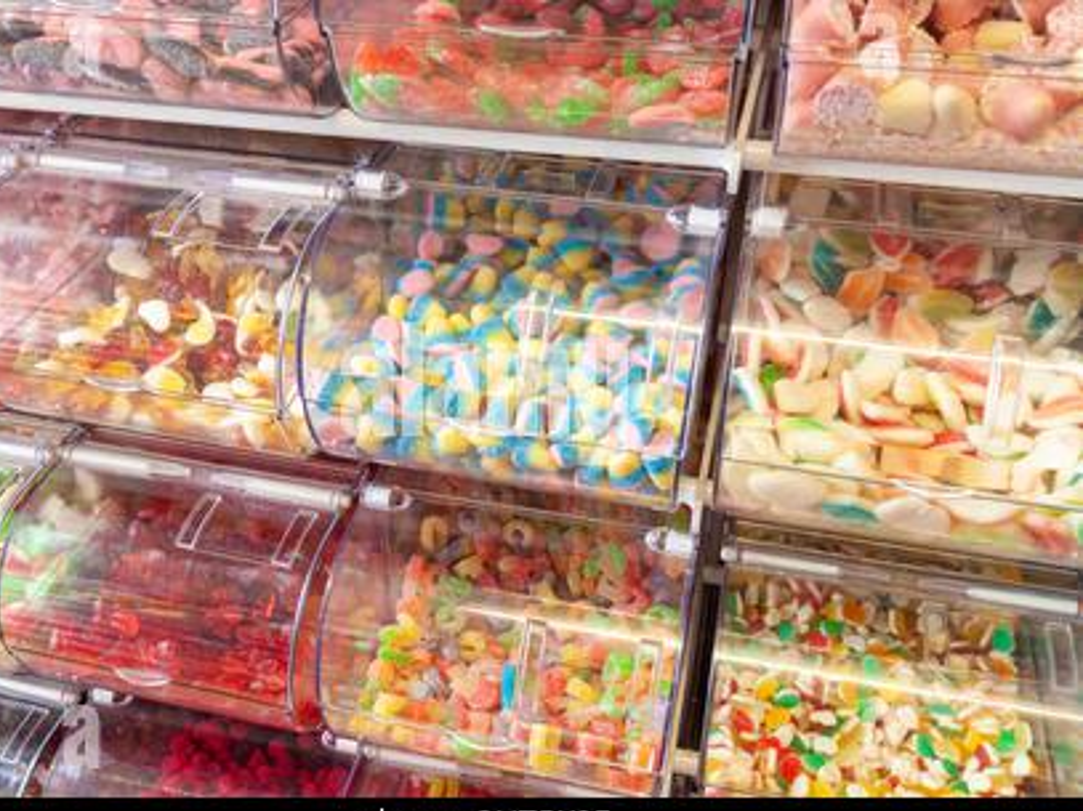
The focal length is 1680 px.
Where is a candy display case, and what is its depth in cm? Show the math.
Pixel: (517, 320)
Endpoints: (304, 336), (709, 309)
Apparent size = sqrt((709 - 304)^2 + (336 - 309)^2) = 406 px
True size: about 29.0 cm
Depth = focal length * true size / apparent size = 1680 * 29.0 / 406 = 120.0 cm
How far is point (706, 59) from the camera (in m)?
1.066
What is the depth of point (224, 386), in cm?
122.6
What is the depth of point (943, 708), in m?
1.247
